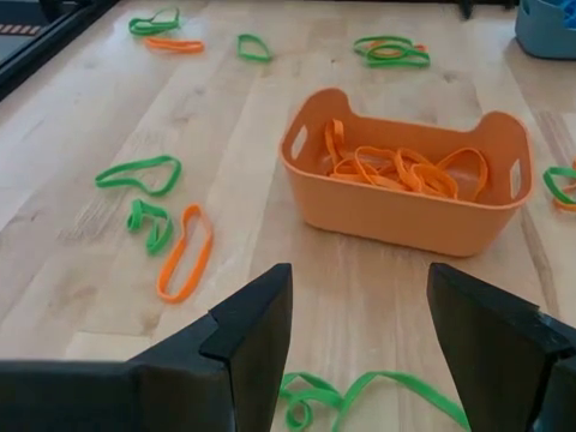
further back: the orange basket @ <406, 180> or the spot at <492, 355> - the orange basket @ <406, 180>
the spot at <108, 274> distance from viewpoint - 26.6 centimetres
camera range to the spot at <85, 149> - 36.1 centimetres
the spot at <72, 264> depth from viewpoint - 27.4 centimetres
